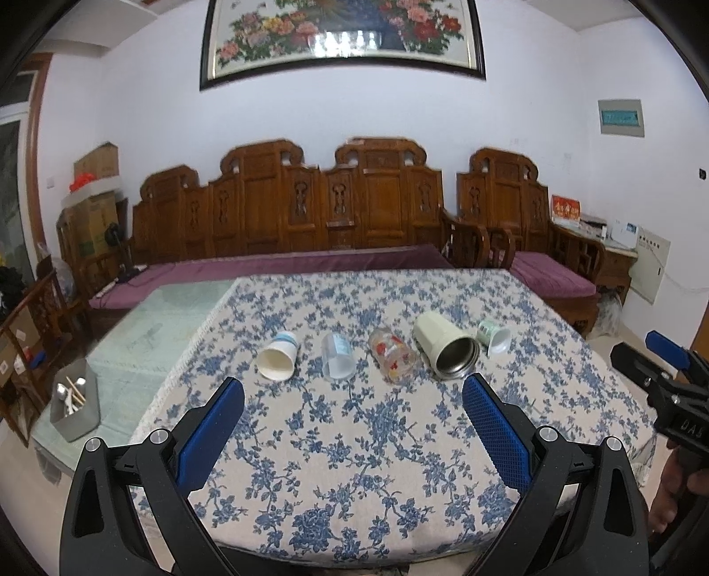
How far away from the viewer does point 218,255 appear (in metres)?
1.52

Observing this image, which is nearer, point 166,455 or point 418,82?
point 166,455

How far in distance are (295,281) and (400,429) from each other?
1.999 ft

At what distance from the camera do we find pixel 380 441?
35.4 centimetres

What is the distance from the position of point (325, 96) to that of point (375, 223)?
0.84m

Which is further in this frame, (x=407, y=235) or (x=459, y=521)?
(x=407, y=235)

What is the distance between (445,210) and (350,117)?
774mm

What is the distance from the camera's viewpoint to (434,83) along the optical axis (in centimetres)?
120.2

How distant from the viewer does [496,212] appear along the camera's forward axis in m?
1.47

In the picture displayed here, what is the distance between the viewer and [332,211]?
1474 mm

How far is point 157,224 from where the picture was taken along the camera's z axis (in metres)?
1.46

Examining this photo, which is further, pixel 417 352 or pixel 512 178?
pixel 512 178

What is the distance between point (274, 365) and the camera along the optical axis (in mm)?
466

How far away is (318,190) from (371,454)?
1.41 meters

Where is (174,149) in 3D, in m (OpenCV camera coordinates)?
(-1.211, -1.025, 1.325)

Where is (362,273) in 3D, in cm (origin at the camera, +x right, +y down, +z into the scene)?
(2.7, -9.2, 90.3)

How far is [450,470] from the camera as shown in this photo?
30.0 centimetres

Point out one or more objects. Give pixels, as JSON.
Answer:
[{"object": "metal tub", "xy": [75, 410]}]
